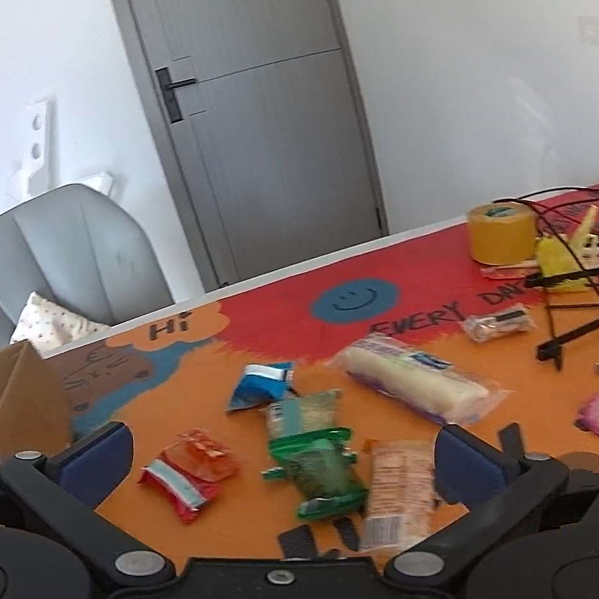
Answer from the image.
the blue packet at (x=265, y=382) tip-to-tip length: 0.047 m.
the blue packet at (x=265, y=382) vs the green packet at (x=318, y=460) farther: The blue packet.
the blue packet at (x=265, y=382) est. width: 0.033 m.
